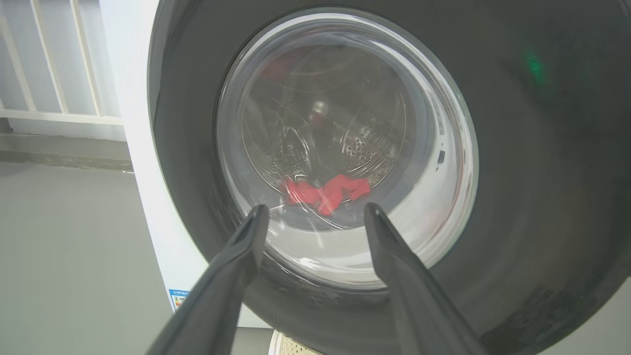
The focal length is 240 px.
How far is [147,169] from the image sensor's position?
349 millimetres

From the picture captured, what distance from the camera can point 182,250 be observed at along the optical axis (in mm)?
427

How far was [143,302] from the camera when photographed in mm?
567

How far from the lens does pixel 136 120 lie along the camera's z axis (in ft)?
1.042

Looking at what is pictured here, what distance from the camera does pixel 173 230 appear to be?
0.408m

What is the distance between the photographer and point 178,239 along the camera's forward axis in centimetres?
41.7

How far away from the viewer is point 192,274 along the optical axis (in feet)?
1.493

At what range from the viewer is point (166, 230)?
409 mm

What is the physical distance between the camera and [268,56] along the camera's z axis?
0.313 metres
